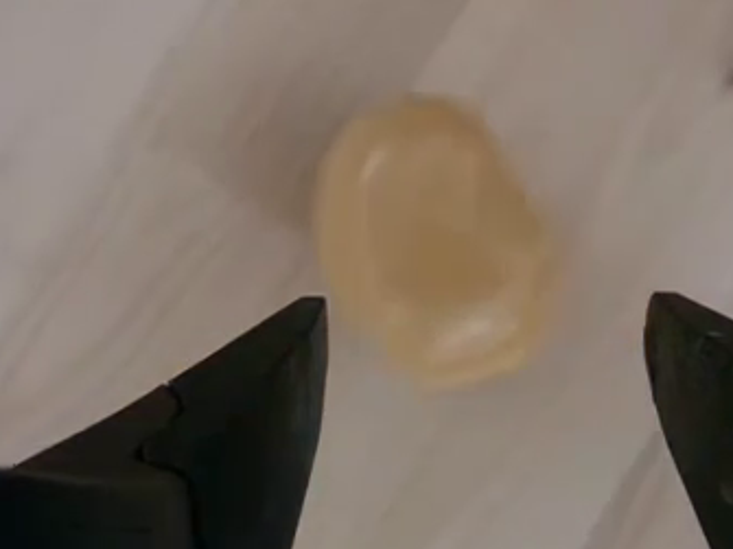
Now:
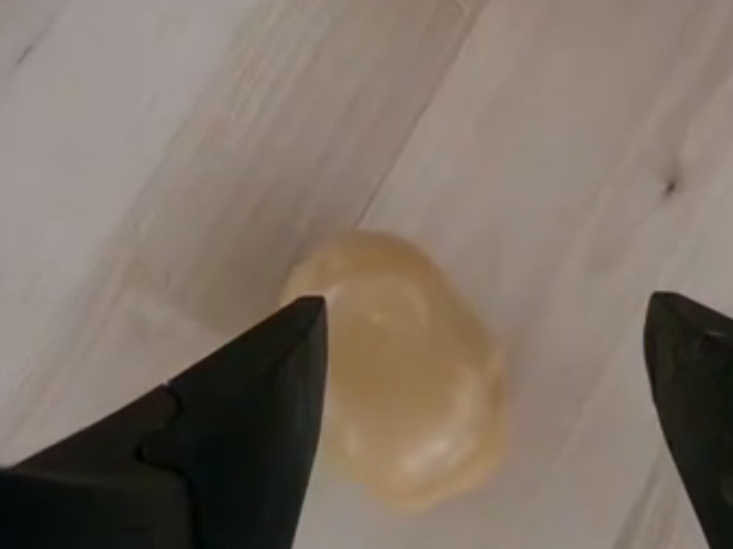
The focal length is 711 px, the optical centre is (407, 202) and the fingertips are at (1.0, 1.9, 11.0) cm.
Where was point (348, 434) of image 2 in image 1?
[384, 308]
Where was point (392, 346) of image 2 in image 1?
[437, 217]
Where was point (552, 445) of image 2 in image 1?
[595, 331]
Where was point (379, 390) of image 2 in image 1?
[420, 262]
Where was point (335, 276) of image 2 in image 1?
[380, 145]
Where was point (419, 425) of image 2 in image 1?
[458, 303]
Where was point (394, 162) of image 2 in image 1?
[443, 38]
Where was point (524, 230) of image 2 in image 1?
[578, 111]
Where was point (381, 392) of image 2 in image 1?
[423, 265]
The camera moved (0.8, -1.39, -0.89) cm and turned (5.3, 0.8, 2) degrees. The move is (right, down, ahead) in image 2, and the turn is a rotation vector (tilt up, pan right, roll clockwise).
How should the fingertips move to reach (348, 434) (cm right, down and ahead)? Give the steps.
Same point in image 1: (384, 308)
Lens distortion: small
Corrected for the turn = (384, 308) rotated by (-5.3, -0.8, -2) degrees = (378, 377)
Parallax in y = 377 - 434 = -57 px
Pixels from centre = 377 - 202 = 175 px
Depth = (focal length * move down - pixels from centre * move ahead) / parallax = (711 * (-1.39) - 175 * (-0.89)) / (-57) = (-988.29 - (-155.75)) / (-57) = -832.54 / (-57) = 14.6 cm
Right of the camera = (x - centre x) * depth / focal length = (348 - 407) * 14.6 / 711 = -1.2 cm
Down from the camera = (y - centre y) * depth / focal length = (434 - 202) * 14.6 / 711 = 4.8 cm
From the fingertips = (right, down, depth) - fingertips = (-1.2, 4.8, 14.6) - (1.0, 1.9, 11.0) = (-2.2, 2.9, 3.6) cm
Between the fingers? no
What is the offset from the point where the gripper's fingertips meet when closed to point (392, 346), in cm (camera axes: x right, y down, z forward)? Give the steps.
Same point in image 1: (437, 217)
Lens distortion: small
Corrected for the turn = (437, 217) rotated by (-5.3, -0.8, -2) degrees = (429, 282)
Parallax in y = 282 - 346 = -64 px
Pixels from centre = 282 - 202 = 80 px
Depth = (focal length * move down - pixels from centre * move ahead) / parallax = (711 * (-1.39) - 80 * (-0.89)) / (-64) = (-988.29 - (-71.2)) / (-64) = -917.09 / (-64) = 14.3 cm
Right of the camera = (x - centre x) * depth / focal length = (392 - 407) * 14.3 / 711 = -0.3 cm
Down from the camera = (y - centre y) * depth / focal length = (346 - 202) * 14.3 / 711 = 2.9 cm
From the fingertips = (right, down, depth) - fingertips = (-0.3, 2.9, 14.3) - (1.0, 1.9, 11.0) = (-1.3, 1.0, 3.3) cm
Between the fingers? no
